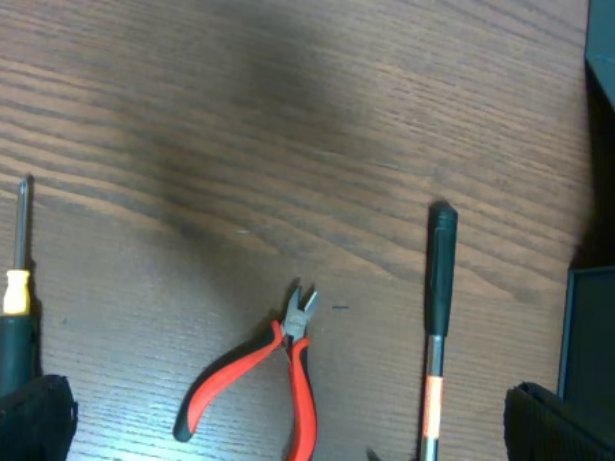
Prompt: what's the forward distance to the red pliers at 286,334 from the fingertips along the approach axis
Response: Around 5.5in

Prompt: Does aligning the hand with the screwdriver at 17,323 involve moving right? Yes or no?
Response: No

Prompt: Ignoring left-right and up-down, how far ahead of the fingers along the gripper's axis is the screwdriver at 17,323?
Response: Around 4.5in

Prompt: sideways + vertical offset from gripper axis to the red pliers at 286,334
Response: 0.1in left and 3.5in down

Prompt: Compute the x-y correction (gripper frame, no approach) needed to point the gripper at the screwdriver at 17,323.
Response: 5.5in left and 2.4in down

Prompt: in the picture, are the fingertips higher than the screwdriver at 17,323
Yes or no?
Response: No

